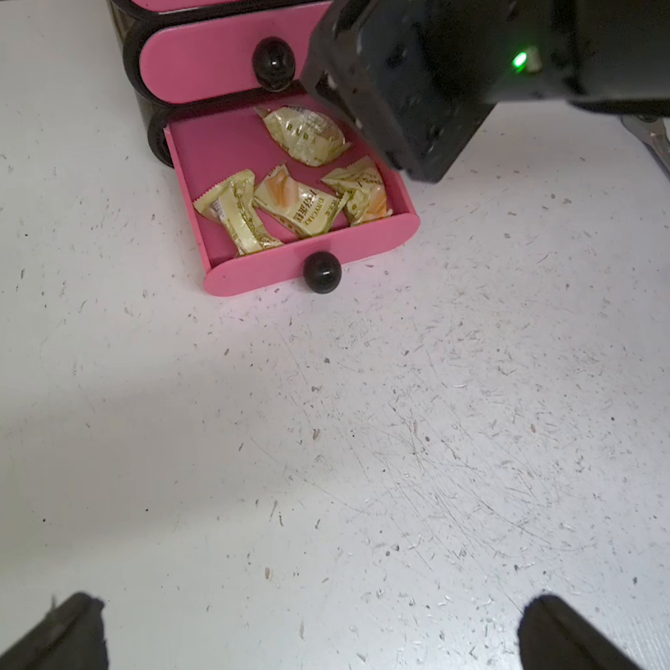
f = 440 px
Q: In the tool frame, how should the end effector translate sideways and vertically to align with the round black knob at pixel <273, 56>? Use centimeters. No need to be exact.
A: 3 cm left, then 13 cm up
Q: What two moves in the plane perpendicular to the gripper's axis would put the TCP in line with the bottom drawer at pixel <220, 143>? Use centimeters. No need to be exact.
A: 8 cm left, then 8 cm up
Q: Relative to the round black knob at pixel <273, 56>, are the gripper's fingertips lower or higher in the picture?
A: lower
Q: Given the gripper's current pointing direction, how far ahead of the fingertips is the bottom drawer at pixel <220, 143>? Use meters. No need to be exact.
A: 0.36 m
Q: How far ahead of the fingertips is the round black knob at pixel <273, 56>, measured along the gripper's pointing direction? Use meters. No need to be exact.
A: 0.29 m
